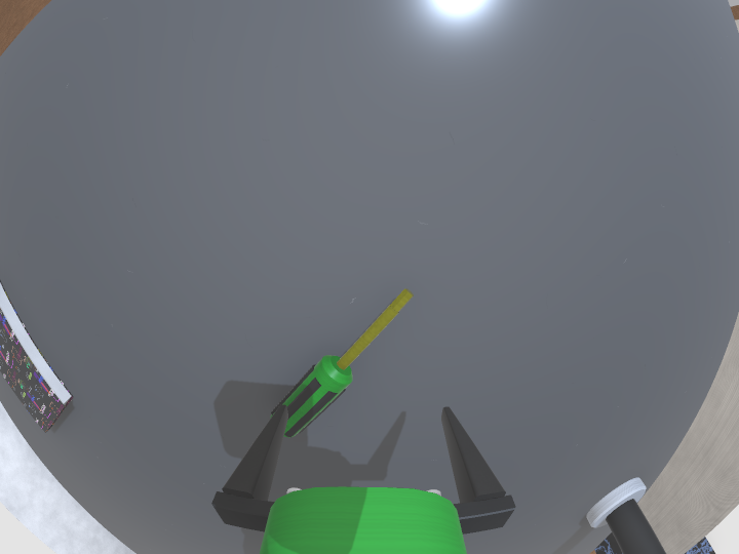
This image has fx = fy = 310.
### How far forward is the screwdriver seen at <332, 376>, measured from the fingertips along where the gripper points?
17 mm

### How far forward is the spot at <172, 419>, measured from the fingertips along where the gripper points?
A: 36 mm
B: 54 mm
A

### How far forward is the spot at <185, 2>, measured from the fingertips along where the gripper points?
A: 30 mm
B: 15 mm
A

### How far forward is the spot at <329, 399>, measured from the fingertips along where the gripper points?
16 mm

